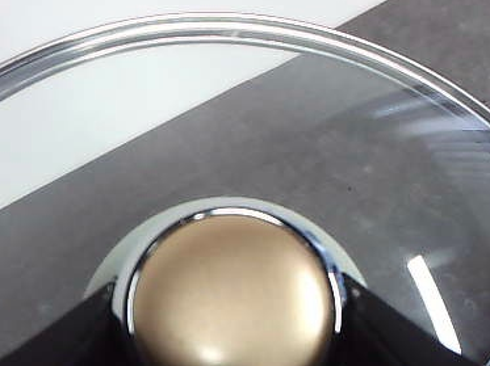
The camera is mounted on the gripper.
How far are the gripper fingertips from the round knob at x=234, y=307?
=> Close to 3.3 centimetres.
